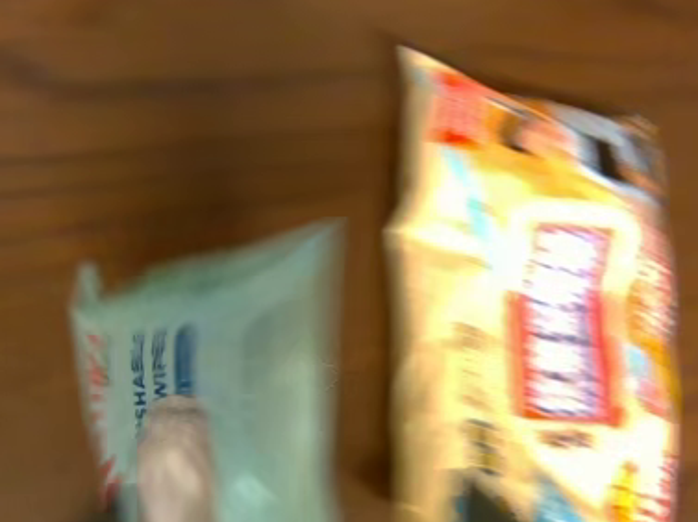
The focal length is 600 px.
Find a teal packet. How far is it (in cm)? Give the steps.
Position in the image: (204, 347)
Edge pixels: (96, 440), (330, 434)
Size in pixels = sqrt((330 - 96)**2 + (440 - 434)**2) = 234 px
Real size ~ 9.3 cm
Distance = focal length * real size / size in pixels = 600 * 9.3 / 234 = 23.8 cm
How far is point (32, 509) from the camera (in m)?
0.219
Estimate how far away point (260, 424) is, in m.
0.243
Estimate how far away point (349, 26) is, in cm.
28.3
